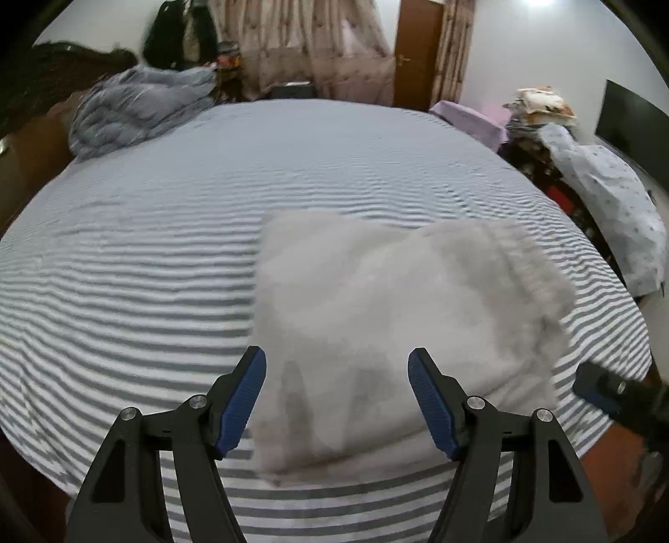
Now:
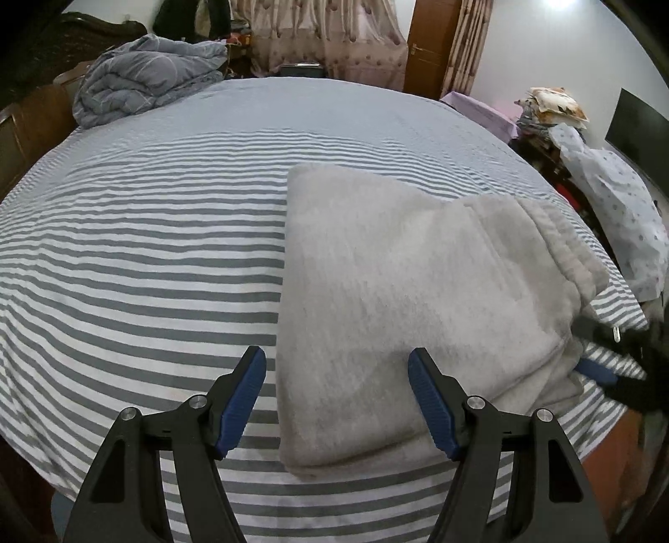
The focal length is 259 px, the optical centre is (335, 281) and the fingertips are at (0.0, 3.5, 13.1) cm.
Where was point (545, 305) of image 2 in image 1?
[504, 327]
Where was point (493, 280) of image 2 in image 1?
[447, 309]
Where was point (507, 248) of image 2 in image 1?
[467, 274]
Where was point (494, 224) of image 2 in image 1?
[454, 252]
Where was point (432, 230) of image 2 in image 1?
[389, 264]
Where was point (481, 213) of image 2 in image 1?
[441, 242]
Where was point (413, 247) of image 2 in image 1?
[369, 282]
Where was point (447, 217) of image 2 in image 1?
[405, 250]
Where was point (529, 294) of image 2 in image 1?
[488, 318]
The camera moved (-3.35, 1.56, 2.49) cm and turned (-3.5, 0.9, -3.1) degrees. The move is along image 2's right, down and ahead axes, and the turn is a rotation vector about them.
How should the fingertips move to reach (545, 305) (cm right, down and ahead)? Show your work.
In image 1: (504, 327)
Lens distortion: too large to triangulate
Depth by eye ≈ 15.5 cm
Right of the camera ≈ 16.8 cm
Down from the camera ≈ 1.9 cm
From the fingertips = (right, down, depth) - fingertips = (16.8, 1.9, 15.5) - (0.0, 3.5, 13.1) = (16.8, -1.6, 2.4) cm
Would closing now pinch that exact spot? no
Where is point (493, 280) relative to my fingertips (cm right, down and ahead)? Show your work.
In image 1: (447, 309)
Lens distortion: too large to triangulate
Depth by eye ≈ 16.3 cm
Right of the camera ≈ 11.6 cm
Down from the camera ≈ 0.0 cm
From the fingertips = (right, down, depth) - fingertips = (11.6, 0.0, 16.3) - (0.0, 3.5, 13.1) = (11.6, -3.5, 3.2) cm
Would closing now pinch that exact spot? no
